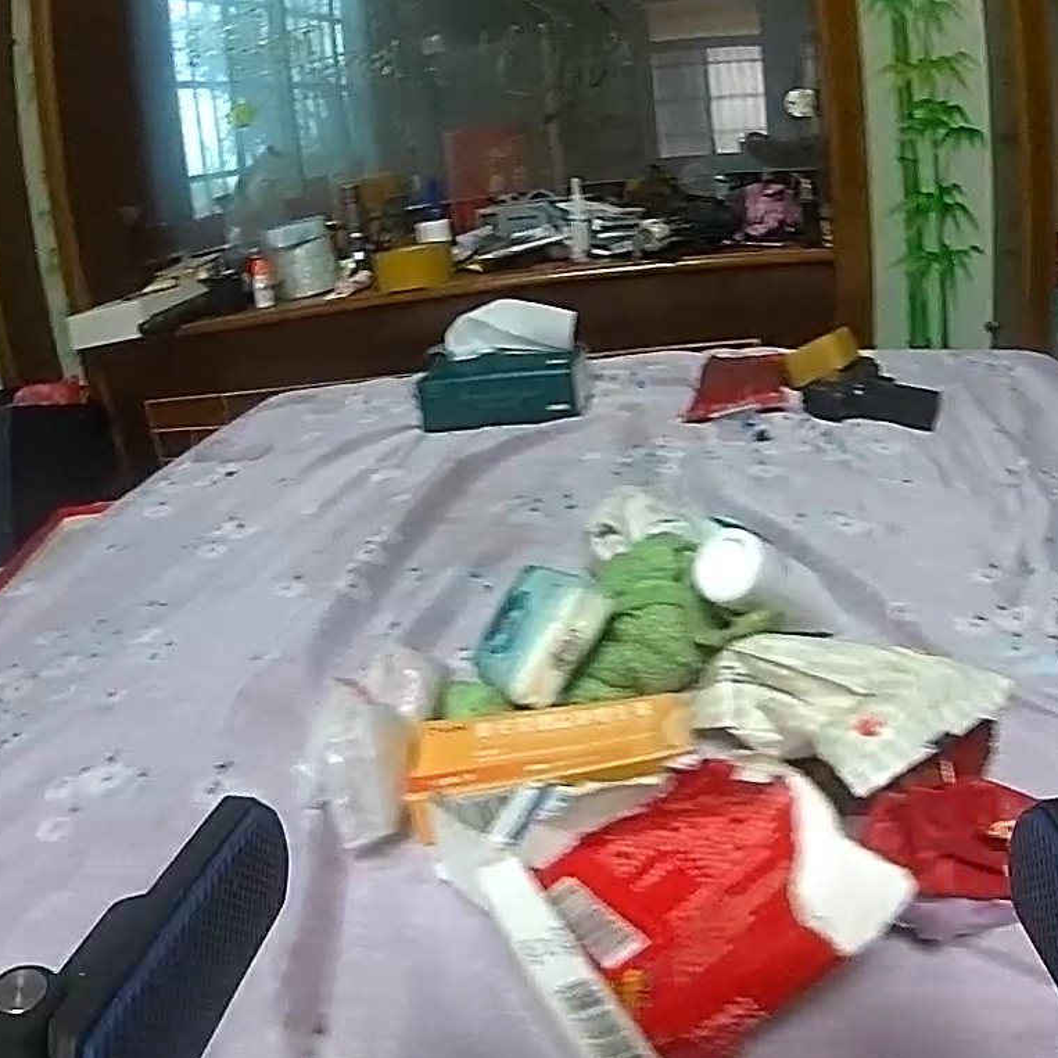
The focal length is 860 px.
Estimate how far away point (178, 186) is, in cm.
125.5
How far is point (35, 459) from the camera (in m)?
1.070
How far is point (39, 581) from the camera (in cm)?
53.8
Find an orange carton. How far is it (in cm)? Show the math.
Pixel: (621, 738)
Edge pixels: (405, 787), (686, 704)
Span in pixels = √((686 - 405)² + (787 - 704)²) = 293 px
True span ≈ 10.9 cm
Depth = focal length · true span / span in pixels = 860 · 10.9 / 293 = 32.0 cm
